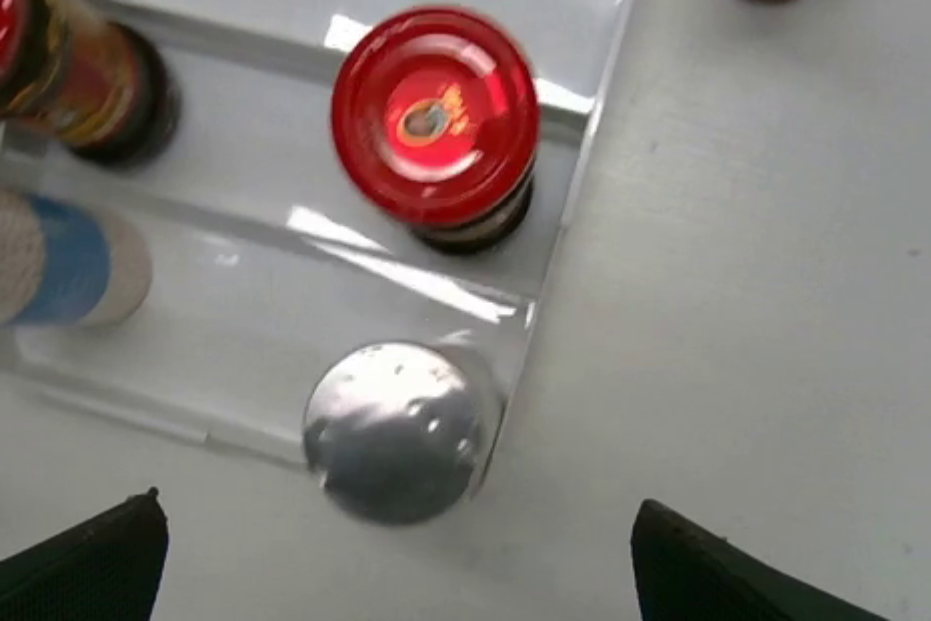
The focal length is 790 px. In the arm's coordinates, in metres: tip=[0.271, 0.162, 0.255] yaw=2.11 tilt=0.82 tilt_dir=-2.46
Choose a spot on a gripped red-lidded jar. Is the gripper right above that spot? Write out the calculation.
Gripped red-lidded jar: at (435, 105)
Spot straight below the gripper: (453, 457)
Error right in the image ≈ -0.008 m
Error up in the image ≈ 0.108 m
Image right, in the arm's axes = (cos(yaw), sin(yaw)) = (cos(2.11), sin(2.11)) = (-0.513, 0.858)
Image up, in the arm's axes = (-sin(yaw), cos(yaw)) = (-0.858, -0.513)
Move = error right × image right + error up × image up = -0.008 × (-0.513, 0.858) + 0.108 × (-0.858, -0.513) = (-0.089, -0.062) m
Goal = tip + move = (0.271, 0.162) + (-0.089, -0.062) = (0.182, 0.100) m
Length of the move = √((-0.089)² + (-0.062)²) = 0.108 m
Lined up (within 0.02 m)? 0.108 ≥ 0.02, so no
